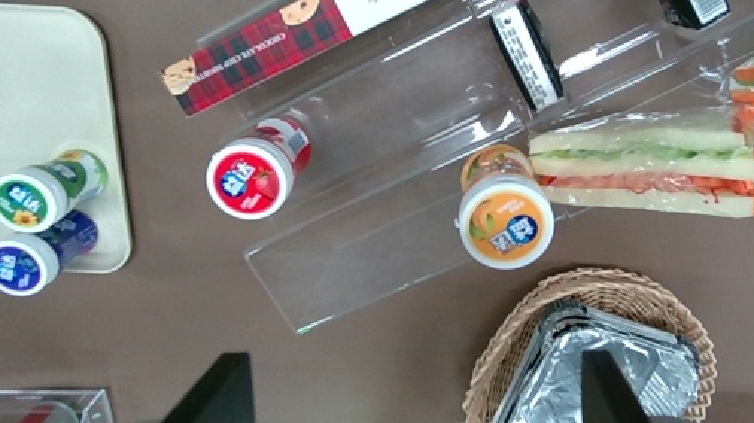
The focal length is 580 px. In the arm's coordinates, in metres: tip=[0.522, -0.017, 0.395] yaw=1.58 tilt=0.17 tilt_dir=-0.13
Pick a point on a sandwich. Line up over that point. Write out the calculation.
Sandwich: at (698, 160)
Going straight down, the gripper lands at: (458, 94)
Offset right in the picture: about 0.135 m
Offset up in the picture: about 0.004 m
Picture right, in the arm's axes = (cos(yaw), sin(yaw)) = (cos(1.58), sin(1.58)) = (-0.009, 1.000)
Picture up, in the arm's axes = (-sin(yaw), cos(yaw)) = (-1.000, -0.009)
Move = offset right * picture right + offset up * picture up = 0.135 * (-0.009, 1.000) + 0.004 * (-1.000, -0.009) = (-0.005, 0.135) m
Goal = tip + move = (0.522, -0.017) + (-0.005, 0.135) = (0.517, 0.118) m
Length of the move = sqrt((-0.005)^2 + 0.135^2) = 0.135 m
Already lined up (within 0.02 m)? 0.135 >= 0.02, so no
